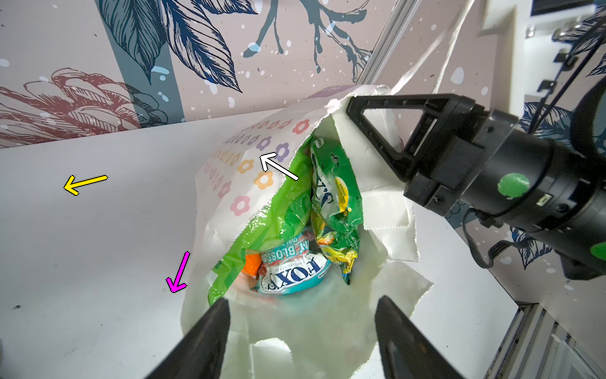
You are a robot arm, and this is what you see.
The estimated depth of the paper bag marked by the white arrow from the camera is 14.8 cm.
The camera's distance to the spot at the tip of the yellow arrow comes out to 34.9 cm.
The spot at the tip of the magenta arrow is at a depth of 32.0 cm.
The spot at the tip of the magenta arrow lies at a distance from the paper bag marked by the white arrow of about 29.1 cm.
